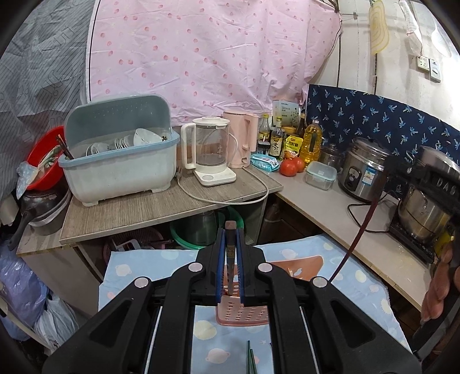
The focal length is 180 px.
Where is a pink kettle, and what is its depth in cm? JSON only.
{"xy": [241, 138], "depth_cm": 71.3}
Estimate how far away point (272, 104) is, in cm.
101.5
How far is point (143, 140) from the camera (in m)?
0.535
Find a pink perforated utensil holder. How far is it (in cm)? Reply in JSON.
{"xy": [243, 312], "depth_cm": 23.9}
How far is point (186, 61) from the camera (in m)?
0.597
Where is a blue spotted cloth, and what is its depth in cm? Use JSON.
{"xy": [359, 276], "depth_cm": 36.2}
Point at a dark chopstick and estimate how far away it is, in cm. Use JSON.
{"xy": [230, 253], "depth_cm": 11.8}
